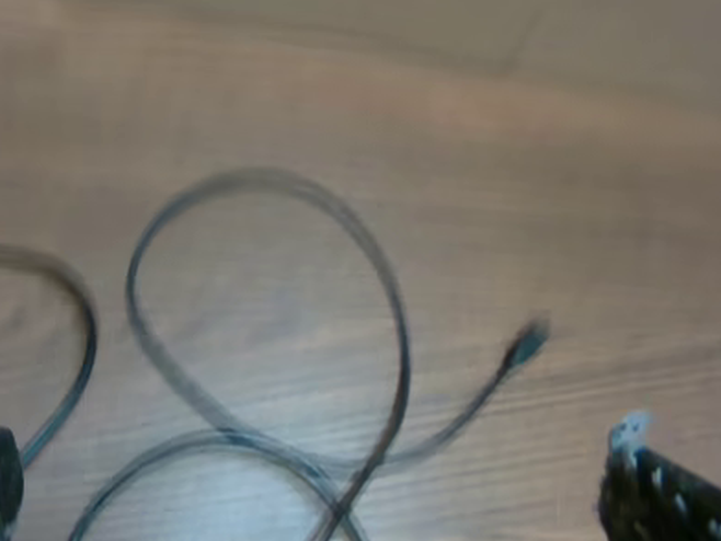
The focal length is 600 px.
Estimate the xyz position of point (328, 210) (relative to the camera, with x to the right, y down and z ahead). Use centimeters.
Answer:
(-2.2, -4.0, 39.8)

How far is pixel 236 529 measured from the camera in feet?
0.935

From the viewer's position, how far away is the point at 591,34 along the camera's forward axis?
1.706 ft

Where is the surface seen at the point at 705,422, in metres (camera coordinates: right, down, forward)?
(0.229, 0.101, 0.414)

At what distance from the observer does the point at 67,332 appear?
302 millimetres

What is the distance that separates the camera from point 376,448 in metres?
0.328

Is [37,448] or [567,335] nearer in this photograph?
[37,448]

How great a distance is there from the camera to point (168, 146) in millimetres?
382

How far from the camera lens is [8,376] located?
0.282 meters

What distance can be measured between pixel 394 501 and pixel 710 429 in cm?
23.5

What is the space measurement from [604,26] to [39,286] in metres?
0.484

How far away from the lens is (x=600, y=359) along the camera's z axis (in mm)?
411

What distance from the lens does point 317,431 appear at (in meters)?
0.322

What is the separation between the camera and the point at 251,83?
434 mm

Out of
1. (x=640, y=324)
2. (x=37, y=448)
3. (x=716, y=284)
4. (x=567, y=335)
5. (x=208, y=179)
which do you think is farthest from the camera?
(x=716, y=284)

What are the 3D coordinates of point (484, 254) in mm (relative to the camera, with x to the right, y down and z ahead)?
(86, -11, 425)

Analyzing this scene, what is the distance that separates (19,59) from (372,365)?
0.305 m

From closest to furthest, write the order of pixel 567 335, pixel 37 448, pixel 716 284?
pixel 37 448 → pixel 567 335 → pixel 716 284

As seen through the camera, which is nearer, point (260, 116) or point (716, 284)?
point (260, 116)

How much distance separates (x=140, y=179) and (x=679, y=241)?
1.381 ft

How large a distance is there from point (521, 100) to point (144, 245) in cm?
35.3

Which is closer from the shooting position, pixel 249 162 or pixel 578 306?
pixel 249 162
